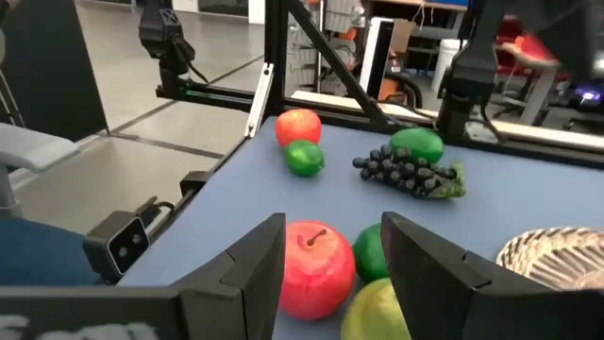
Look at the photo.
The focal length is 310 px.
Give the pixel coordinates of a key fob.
I can't spot any key fob.
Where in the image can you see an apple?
column 315, row 269
